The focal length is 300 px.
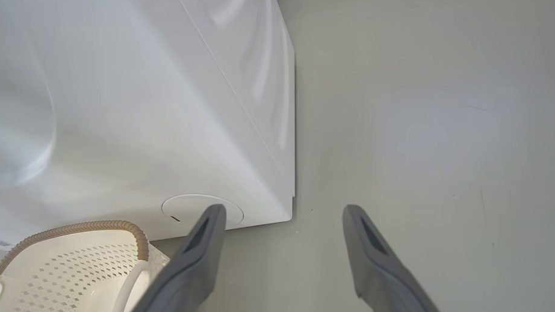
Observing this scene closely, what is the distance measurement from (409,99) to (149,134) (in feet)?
1.288

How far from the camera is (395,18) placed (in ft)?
1.958

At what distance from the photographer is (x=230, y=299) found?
15.65 inches

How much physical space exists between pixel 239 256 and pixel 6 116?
31.9 cm

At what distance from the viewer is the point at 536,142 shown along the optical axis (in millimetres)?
361

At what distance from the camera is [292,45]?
678 millimetres

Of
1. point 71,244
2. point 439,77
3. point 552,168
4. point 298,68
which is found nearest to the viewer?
point 552,168

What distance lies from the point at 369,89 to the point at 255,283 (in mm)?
367

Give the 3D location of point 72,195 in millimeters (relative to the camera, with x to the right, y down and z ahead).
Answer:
(-256, 50, 359)

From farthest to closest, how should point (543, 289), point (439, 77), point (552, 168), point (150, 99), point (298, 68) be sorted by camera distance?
1. point (298, 68)
2. point (439, 77)
3. point (552, 168)
4. point (543, 289)
5. point (150, 99)

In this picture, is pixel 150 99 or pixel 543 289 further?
pixel 543 289

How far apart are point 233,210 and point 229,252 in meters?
0.096

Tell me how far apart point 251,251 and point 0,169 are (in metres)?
0.335

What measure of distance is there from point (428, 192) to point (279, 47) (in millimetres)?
328

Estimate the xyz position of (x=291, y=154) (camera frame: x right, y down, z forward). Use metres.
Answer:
(0.023, -0.003, 0.458)

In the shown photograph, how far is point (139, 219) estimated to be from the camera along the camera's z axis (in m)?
0.408

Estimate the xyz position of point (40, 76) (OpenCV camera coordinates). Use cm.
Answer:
(-18.6, -6.3, 22.5)

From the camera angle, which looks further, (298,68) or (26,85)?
(298,68)

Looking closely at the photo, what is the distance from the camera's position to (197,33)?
0.798 ft

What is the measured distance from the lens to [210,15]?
10.75 inches

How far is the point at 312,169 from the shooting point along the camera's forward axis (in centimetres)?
46.4

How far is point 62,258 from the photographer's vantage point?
0.440 metres

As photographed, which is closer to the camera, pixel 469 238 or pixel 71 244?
pixel 469 238
